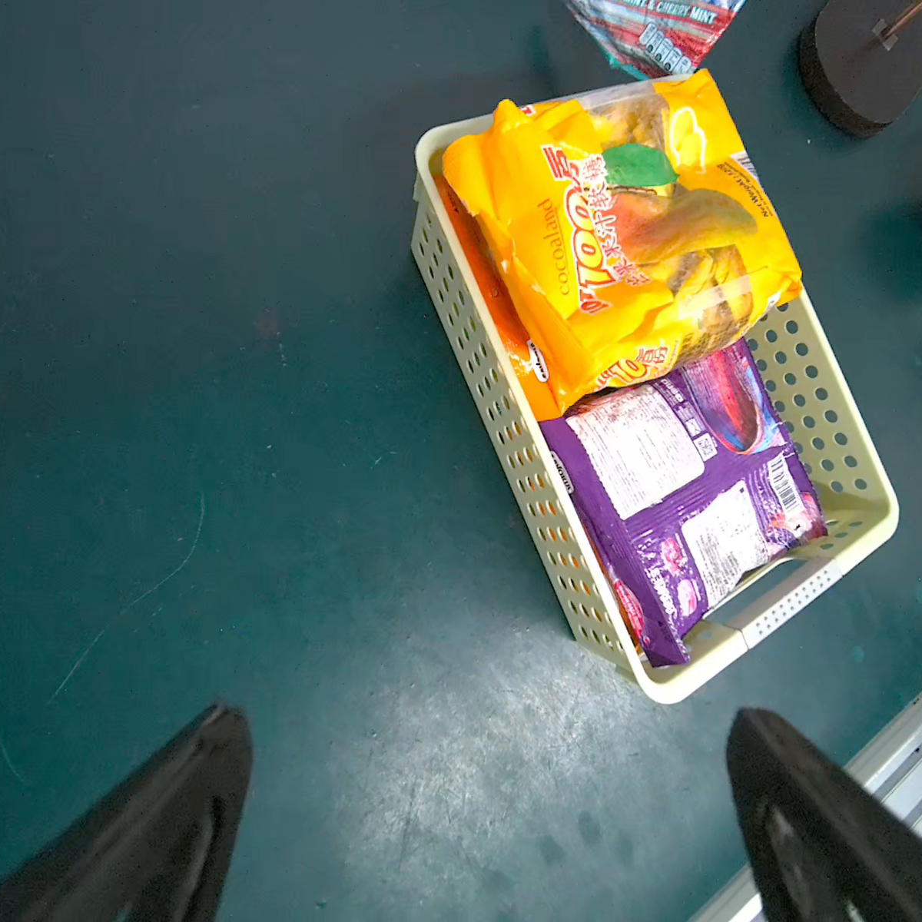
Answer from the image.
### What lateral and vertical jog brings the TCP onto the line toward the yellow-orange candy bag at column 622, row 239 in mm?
right: 63, then up: 60

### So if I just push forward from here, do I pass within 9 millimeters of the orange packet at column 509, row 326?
no

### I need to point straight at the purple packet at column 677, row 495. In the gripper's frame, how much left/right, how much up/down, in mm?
right: 100, then down: 58

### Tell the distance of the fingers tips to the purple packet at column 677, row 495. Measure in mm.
207

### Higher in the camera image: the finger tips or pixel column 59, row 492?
pixel column 59, row 492

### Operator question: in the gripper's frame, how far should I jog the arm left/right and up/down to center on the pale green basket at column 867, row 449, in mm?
right: 233, then down: 57

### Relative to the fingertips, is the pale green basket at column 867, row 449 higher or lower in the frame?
higher

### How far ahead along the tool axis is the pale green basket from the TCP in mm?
220

